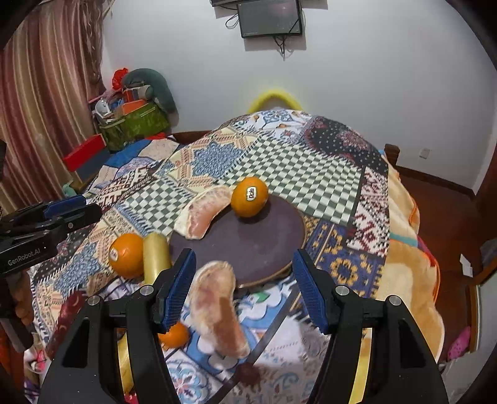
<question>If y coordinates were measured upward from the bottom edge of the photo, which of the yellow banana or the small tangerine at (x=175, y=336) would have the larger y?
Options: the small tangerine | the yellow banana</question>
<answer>the yellow banana</answer>
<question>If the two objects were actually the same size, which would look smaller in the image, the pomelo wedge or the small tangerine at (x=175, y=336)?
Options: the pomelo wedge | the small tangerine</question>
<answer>the pomelo wedge</answer>
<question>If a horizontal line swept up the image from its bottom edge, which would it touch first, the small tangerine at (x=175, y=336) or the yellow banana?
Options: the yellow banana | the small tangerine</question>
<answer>the small tangerine</answer>
